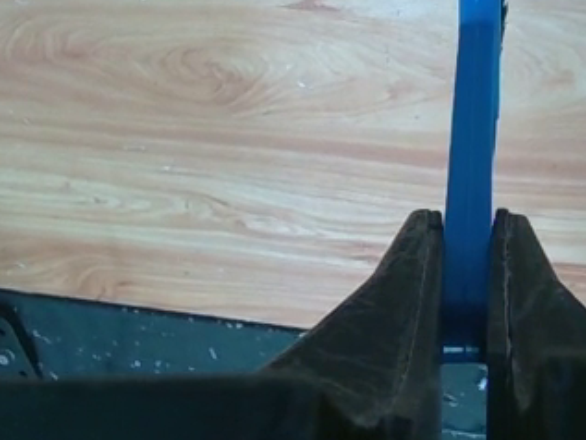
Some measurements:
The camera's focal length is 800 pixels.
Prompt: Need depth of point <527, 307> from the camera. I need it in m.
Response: roughly 0.091 m

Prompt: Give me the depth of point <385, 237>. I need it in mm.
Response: roughly 406 mm

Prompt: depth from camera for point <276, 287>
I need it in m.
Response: roughly 0.460 m

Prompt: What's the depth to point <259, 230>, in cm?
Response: roughly 43.7 cm

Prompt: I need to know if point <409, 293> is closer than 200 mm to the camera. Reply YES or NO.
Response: YES

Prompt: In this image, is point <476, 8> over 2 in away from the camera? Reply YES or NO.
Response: YES

